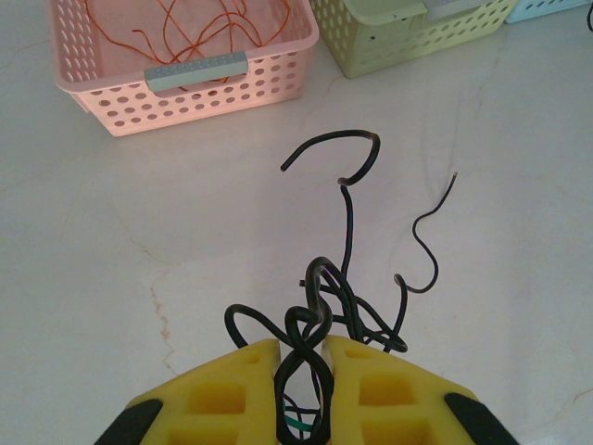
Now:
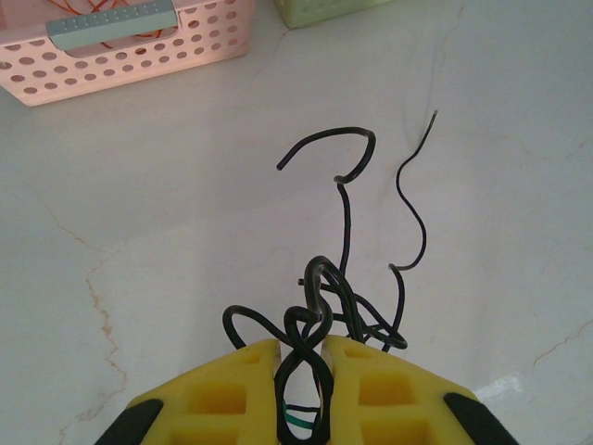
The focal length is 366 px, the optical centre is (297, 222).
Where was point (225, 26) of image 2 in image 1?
[285, 73]
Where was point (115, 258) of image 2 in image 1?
[176, 270]
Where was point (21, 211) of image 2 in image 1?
[101, 225]
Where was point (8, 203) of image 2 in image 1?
[91, 217]
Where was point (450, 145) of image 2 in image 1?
[486, 183]
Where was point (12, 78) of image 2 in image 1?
[108, 113]
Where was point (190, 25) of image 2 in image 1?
[256, 72]
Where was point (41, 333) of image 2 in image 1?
[108, 332]
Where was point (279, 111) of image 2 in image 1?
[327, 147]
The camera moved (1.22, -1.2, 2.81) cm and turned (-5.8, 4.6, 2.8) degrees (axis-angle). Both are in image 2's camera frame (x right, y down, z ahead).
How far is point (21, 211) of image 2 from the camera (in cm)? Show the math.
Match in image 1: (101, 225)
Lens distortion: small
Without the rotation = (101, 225) rotated by (5.8, -4.6, -2.8) degrees = (60, 198)
Shift in x = 60 − 21 = 39 px
Pixels from centre = 60 − 297 = -237 px
Depth = (focal length × move right − pixels from centre × move ahead) / shift = (366 × 1.22 − (-237) × 2.81) / 39 = (446.52 − (-665.97)) / 39 = 1112.49 / 39 = 28.5 cm
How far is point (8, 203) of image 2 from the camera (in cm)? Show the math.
Match in image 1: (91, 217)
Lens distortion: small
Without the rotation = (91, 217) rotated by (5.8, -4.6, -2.8) degrees = (48, 190)
Shift in x = 48 − 8 = 40 px
Pixels from centre = 48 − 297 = -249 px
Depth = (focal length × move right − pixels from centre × move ahead) / shift = (366 × 1.22 − (-249) × 2.81) / 40 = (446.52 − (-699.69)) / 40 = 1146.21 / 40 = 28.7 cm
